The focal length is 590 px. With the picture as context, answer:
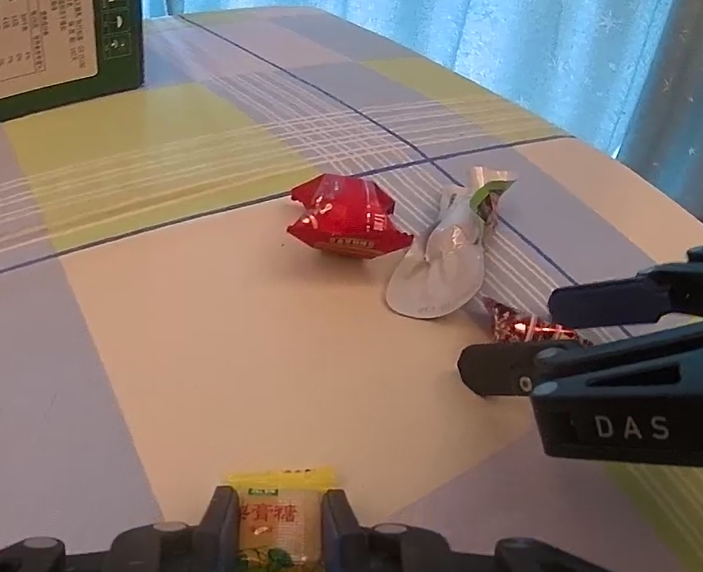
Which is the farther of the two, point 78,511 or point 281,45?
point 281,45

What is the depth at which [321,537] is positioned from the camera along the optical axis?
13.3 cm

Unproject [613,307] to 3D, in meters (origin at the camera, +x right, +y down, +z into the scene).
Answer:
(0.105, 0.006, 0.222)

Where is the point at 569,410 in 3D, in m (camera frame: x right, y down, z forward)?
(0.059, 0.032, 0.149)

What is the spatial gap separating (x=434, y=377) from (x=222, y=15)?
0.538m

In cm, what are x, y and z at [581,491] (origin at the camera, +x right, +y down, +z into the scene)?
(8.4, 7.0, 19.1)

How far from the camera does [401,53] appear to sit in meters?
0.541

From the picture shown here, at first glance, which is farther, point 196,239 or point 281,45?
point 281,45

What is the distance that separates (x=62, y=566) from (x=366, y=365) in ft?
0.497

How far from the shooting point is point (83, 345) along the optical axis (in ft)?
0.681

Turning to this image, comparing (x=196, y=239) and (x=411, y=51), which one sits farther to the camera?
(x=411, y=51)

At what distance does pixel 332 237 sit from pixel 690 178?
112.7 cm

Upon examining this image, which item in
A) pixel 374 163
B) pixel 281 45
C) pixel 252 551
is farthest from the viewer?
pixel 281 45

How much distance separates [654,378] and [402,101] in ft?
1.125

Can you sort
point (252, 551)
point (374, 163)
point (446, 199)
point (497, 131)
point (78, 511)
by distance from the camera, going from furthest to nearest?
1. point (497, 131)
2. point (374, 163)
3. point (446, 199)
4. point (78, 511)
5. point (252, 551)

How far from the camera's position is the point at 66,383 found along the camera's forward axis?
192 millimetres

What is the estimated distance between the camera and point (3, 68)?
0.330 m

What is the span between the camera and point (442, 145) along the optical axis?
384 millimetres

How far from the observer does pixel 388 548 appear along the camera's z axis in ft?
0.320

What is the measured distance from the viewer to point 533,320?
0.752 ft

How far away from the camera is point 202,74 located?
0.439 metres

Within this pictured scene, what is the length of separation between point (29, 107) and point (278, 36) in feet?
0.887

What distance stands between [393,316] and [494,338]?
1.68 inches
